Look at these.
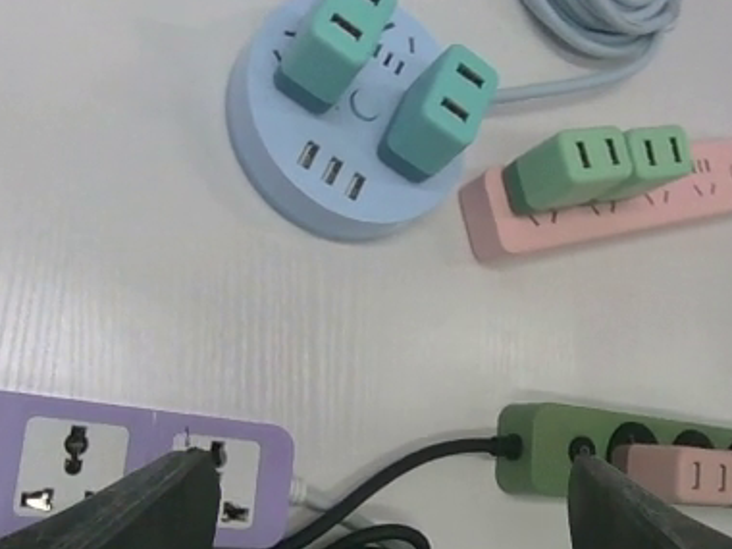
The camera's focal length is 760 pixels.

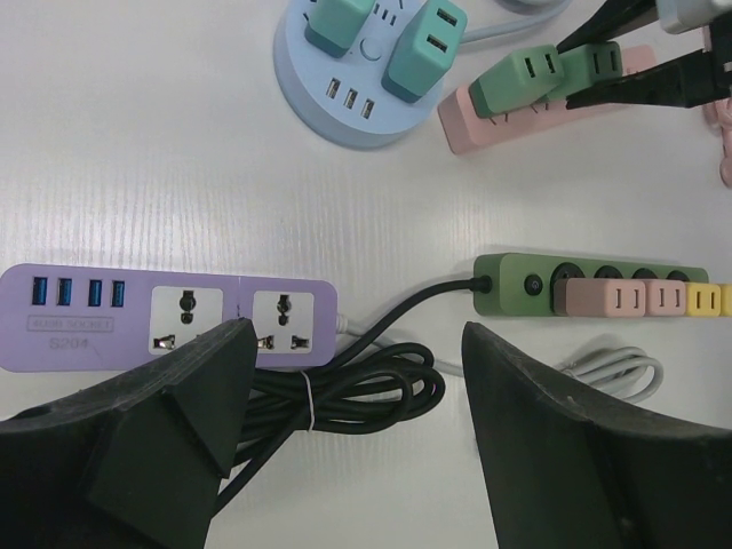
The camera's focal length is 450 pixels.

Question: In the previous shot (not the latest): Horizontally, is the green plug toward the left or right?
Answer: right

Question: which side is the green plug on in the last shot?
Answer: right

